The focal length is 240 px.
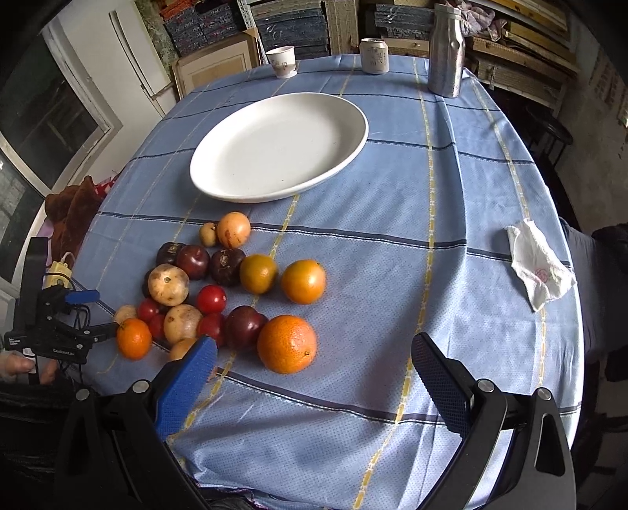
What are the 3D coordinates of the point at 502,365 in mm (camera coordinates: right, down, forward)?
(169, 88, 156)

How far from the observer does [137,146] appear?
1.052 metres

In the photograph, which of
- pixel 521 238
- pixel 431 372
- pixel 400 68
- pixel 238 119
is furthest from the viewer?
pixel 400 68

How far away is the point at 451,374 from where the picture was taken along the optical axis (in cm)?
7.6

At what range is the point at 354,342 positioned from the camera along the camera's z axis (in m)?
0.197

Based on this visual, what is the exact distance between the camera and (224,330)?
0.645 feet

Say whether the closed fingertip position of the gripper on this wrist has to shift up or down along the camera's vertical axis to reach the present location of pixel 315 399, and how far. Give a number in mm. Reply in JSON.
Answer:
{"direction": "down", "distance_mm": 71}

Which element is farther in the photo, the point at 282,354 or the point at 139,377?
the point at 139,377

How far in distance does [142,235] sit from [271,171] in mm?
232

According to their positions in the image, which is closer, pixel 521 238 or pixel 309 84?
pixel 521 238

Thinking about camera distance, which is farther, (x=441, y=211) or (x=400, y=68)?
(x=400, y=68)

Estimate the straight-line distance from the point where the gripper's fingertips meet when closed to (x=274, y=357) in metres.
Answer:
0.056

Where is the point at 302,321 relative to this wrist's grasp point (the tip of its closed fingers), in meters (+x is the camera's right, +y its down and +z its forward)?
(-0.011, 0.004, 0.053)

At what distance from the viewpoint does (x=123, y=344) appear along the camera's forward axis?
18.2 centimetres

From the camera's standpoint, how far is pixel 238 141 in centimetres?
34.4

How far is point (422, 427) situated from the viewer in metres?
0.144

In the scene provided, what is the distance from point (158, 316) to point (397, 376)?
0.242m

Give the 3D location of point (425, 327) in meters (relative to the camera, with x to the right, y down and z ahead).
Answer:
(0.089, 0.049, 0.178)

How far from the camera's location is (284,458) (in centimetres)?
13.8

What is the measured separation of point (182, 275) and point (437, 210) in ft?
0.901

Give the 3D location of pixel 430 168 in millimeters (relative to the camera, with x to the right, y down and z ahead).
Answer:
(146, -127, 265)

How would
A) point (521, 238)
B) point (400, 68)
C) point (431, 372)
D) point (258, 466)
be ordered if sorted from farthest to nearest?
point (400, 68) > point (521, 238) > point (258, 466) > point (431, 372)

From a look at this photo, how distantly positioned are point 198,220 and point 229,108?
33.8 centimetres

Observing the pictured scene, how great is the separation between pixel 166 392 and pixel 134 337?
0.595 ft

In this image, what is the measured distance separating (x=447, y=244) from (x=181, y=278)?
264mm

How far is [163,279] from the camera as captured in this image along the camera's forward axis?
20.1 cm

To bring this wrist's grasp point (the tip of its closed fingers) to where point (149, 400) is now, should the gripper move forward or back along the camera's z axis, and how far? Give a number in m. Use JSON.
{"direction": "back", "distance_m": 0.068}
